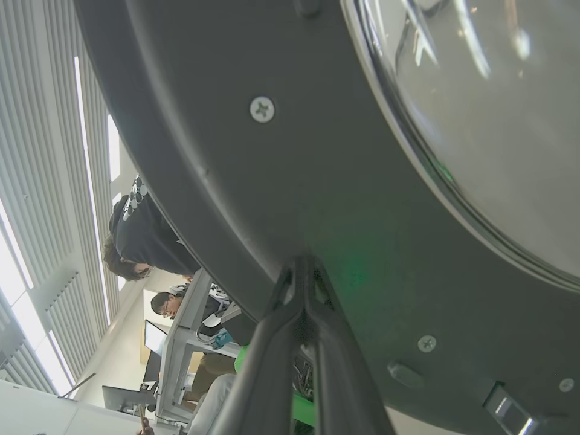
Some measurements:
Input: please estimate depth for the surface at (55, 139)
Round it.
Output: Around 233 centimetres
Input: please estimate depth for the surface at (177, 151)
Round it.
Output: Around 10 centimetres
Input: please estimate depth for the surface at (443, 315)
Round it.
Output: Around 12 centimetres
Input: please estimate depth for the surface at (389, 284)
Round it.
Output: Around 12 centimetres
